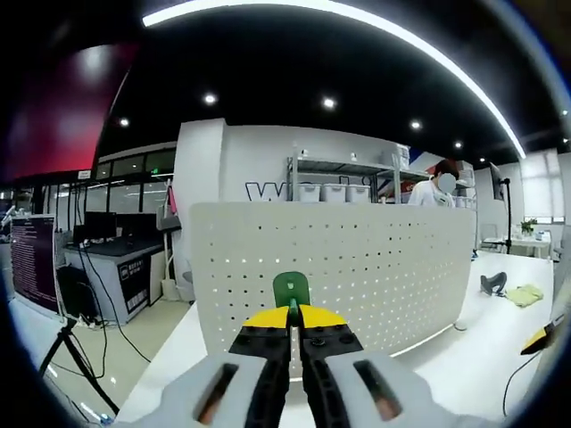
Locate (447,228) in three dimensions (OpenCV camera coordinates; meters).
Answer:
(0.379, 0.024, 0.337)

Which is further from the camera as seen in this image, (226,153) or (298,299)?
(226,153)

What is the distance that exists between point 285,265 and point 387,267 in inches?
7.61

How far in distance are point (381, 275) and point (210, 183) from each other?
2.42 m

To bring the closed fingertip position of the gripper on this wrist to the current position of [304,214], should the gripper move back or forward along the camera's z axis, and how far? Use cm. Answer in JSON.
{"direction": "forward", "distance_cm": 16.5}

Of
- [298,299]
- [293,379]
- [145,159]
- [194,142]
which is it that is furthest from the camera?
[145,159]

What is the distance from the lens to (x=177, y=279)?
2164 millimetres

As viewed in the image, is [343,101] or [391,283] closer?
[391,283]

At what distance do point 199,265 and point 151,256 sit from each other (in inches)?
84.00

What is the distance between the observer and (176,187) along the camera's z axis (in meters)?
2.23

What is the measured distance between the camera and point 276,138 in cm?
273.2

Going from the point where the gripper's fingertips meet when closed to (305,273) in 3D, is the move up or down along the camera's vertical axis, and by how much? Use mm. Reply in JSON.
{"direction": "down", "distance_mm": 36}

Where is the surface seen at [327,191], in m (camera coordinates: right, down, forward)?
(0.451, -0.329, 2.216)

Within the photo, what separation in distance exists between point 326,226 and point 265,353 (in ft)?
0.81

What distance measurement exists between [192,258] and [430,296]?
0.51 meters

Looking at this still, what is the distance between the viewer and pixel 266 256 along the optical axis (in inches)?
11.11

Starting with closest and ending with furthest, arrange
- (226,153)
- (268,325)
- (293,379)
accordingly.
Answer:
(268,325)
(293,379)
(226,153)

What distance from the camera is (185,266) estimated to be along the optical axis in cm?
221.2

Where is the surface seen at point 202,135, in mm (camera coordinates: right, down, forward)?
(-1250, -1197, 2300)

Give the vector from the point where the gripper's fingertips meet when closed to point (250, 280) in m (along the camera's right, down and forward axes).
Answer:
(-0.060, 0.046, 0.155)

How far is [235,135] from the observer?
2645mm

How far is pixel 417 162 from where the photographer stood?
3156mm

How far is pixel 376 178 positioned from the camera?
9.524 ft

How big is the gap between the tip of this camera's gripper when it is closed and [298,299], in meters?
0.01

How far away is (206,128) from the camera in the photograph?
230.8cm

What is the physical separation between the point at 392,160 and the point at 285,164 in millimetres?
1655

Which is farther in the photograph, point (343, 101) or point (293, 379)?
point (343, 101)
